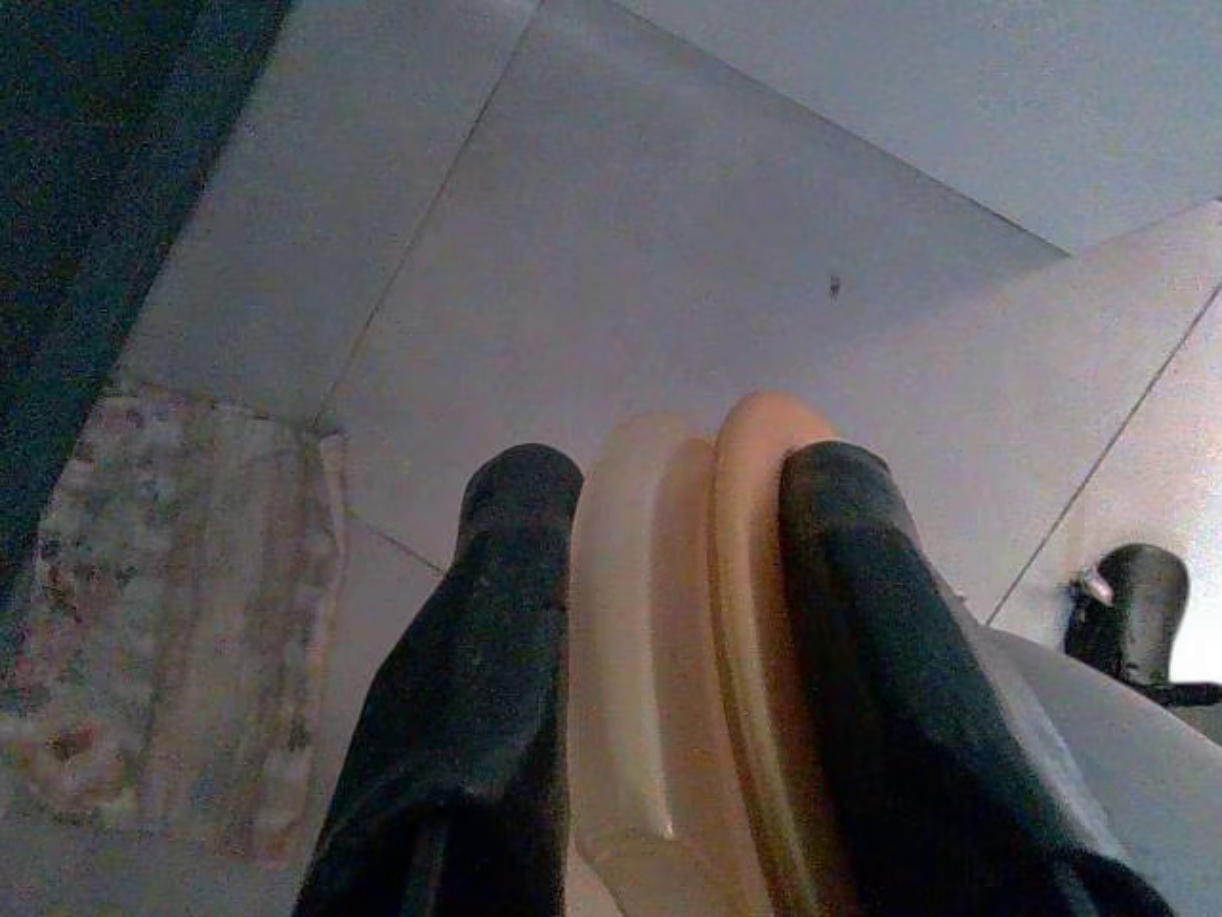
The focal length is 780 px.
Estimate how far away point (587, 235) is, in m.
0.655
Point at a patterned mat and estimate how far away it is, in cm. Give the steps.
Pixel: (161, 593)
Endpoints: (140, 829), (201, 400)
Size in pixels = √((201 - 140)² + (829 - 400)²) = 433 px
Real size ≈ 39.6 cm
Distance = focal length × real size / size in pixels = 780 × 39.6 / 433 = 71.3 cm
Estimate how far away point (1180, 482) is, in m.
0.609
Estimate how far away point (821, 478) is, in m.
0.083
